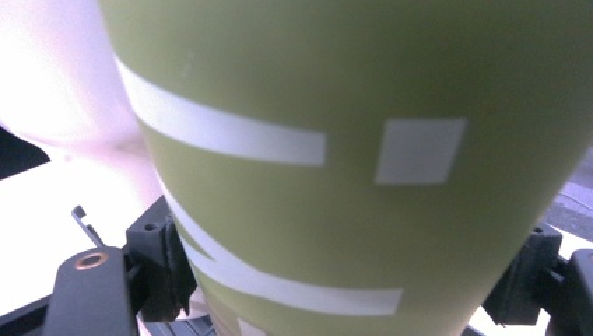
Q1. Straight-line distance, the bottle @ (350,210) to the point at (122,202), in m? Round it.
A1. about 0.11 m

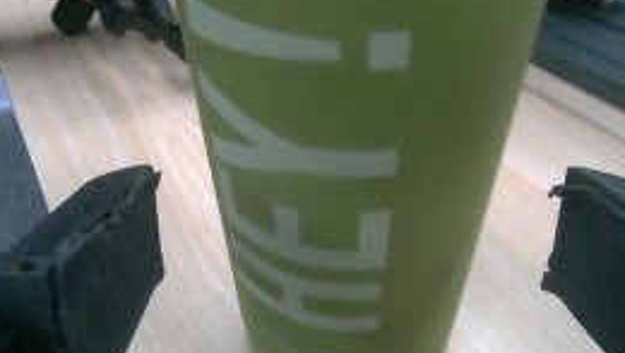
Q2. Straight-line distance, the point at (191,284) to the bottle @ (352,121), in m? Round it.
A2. about 0.13 m

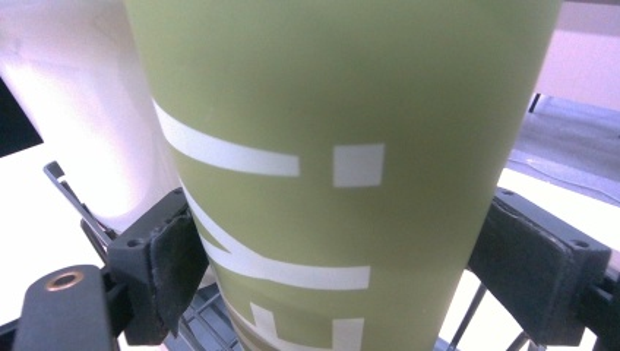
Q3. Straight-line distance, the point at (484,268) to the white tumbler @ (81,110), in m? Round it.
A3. about 0.13 m

